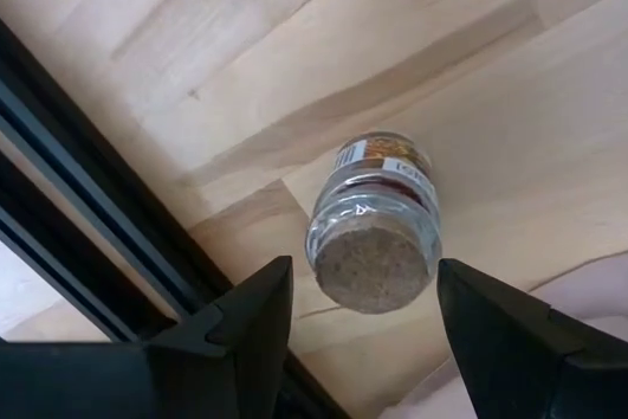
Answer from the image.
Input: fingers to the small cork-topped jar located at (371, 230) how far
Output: 1.7 cm.
